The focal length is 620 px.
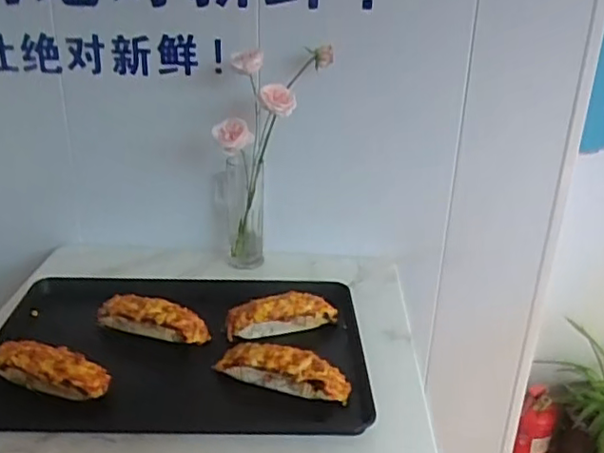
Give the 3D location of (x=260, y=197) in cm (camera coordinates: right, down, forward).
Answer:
(-9.0, -6.2, 132.3)

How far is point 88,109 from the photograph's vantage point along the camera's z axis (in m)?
1.267

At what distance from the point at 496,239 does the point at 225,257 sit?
1.873 ft

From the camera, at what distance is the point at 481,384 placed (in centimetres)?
147.6

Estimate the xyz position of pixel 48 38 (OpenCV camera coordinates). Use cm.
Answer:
(-51.7, -38.3, 124.0)

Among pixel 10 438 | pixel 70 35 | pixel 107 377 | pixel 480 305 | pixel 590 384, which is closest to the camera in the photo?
pixel 10 438

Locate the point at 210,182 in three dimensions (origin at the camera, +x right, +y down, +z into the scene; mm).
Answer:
(-196, -95, 1319)

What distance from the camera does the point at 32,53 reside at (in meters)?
1.244

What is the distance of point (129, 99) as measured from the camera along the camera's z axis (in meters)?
1.258

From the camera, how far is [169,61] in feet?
4.170

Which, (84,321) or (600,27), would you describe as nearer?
(600,27)

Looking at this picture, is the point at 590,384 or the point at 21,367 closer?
the point at 21,367

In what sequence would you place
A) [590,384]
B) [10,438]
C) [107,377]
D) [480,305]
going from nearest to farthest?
[10,438] < [107,377] < [480,305] < [590,384]

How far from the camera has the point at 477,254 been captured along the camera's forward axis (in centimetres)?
128.0

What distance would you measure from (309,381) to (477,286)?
22.28 inches

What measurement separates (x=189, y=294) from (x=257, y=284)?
0.140 meters

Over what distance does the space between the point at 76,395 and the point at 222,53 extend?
28.23 inches

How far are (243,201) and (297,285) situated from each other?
229 mm

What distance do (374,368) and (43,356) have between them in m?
0.740

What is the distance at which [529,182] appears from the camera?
47.04 inches

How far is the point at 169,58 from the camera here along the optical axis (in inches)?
49.97

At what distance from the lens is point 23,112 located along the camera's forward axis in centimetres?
128.2

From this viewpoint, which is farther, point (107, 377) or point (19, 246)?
point (19, 246)
